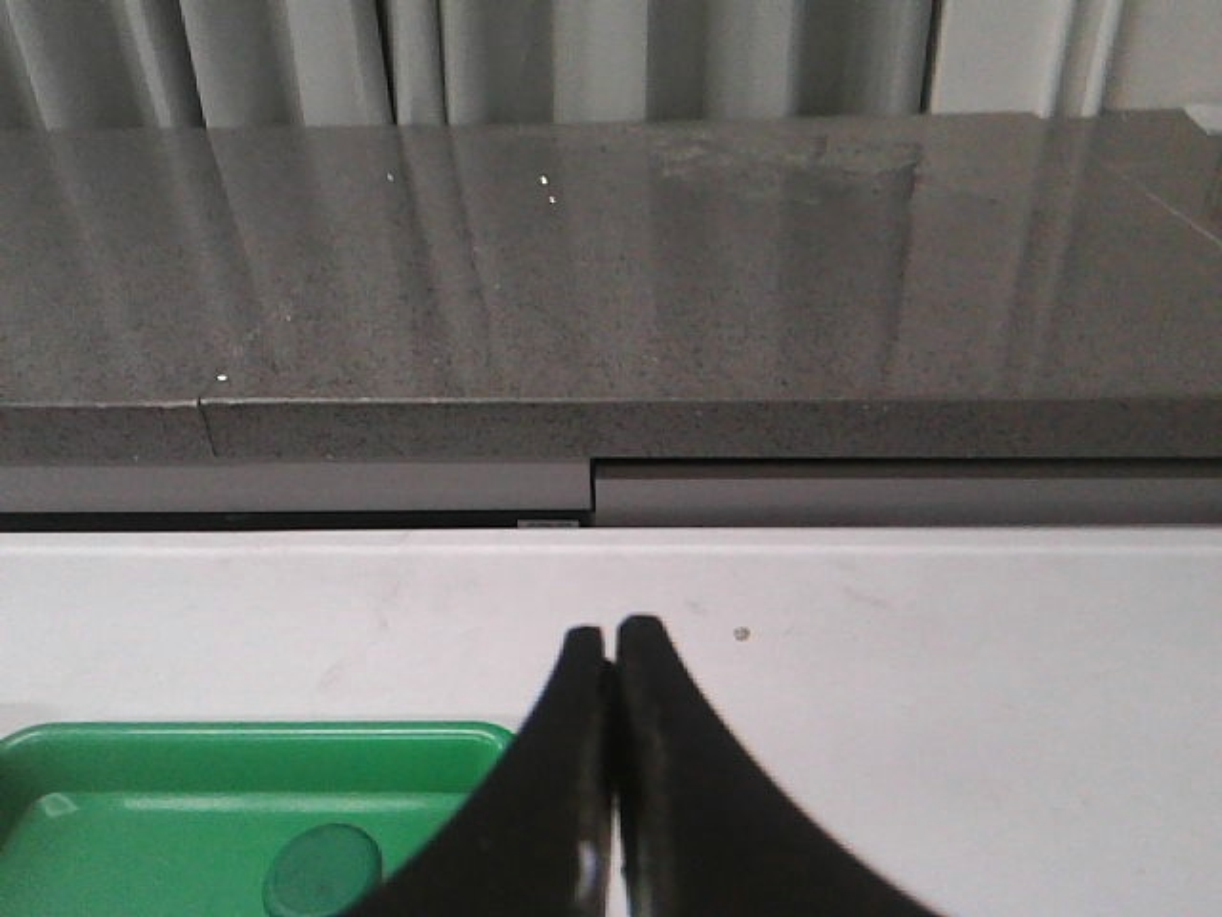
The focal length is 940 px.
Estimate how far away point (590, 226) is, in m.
0.783
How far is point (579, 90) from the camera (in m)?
1.101
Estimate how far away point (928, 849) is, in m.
0.402
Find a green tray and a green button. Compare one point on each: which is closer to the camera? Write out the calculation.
Green tray: at (159, 820), depth ≈ 42.2 cm
Green button: at (319, 874), depth ≈ 31.4 cm
Comparison: 31.4 < 42.2
Closer to the camera: green button
